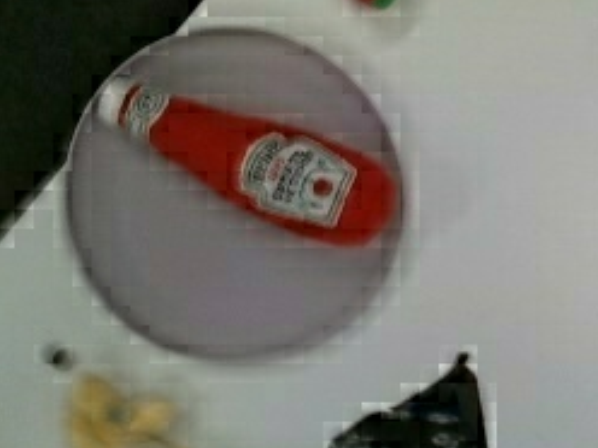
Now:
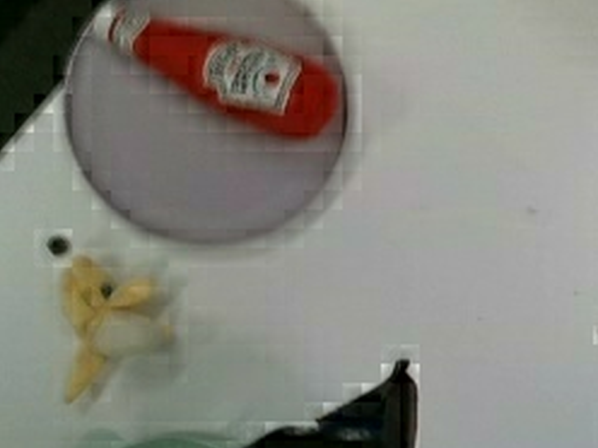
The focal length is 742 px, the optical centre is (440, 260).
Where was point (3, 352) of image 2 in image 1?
out of view
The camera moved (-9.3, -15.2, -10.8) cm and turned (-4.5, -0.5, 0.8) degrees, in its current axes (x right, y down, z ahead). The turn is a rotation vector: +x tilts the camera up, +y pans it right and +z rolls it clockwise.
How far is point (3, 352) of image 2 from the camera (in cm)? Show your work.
In image 1: out of view, so can't triangulate
Depth by eye ≈ 63.7 cm
